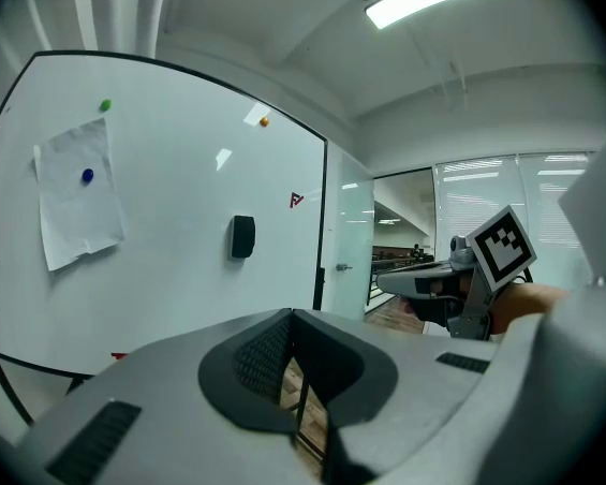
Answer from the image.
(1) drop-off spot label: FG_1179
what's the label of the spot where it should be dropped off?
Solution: the drop-off spot label is FG_1179.
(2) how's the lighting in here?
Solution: bright overhead lighting
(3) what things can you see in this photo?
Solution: there's a whiteboard with a sheet of paper, some round magnets and a black eraser on it, plus gripper jaws, a square black and white marker, a door and glass panels.
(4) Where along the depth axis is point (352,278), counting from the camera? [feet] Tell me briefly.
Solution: Looks like 7.1 feet.
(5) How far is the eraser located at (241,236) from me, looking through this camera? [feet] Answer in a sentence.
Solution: It's roughly 1.3 feet from the lens.
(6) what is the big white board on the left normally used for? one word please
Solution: writing
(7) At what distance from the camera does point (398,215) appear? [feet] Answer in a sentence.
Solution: That's 7.8 feet.
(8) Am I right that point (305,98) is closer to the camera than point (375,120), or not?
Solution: yes
